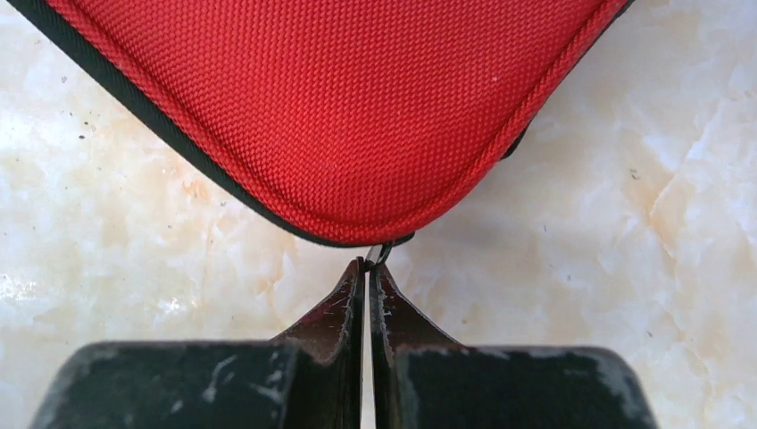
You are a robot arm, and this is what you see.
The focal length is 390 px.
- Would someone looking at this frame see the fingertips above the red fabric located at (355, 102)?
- No
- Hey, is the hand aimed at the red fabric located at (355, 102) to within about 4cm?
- No
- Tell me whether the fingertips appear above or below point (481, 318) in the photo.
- Above
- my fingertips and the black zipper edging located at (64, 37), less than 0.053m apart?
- No
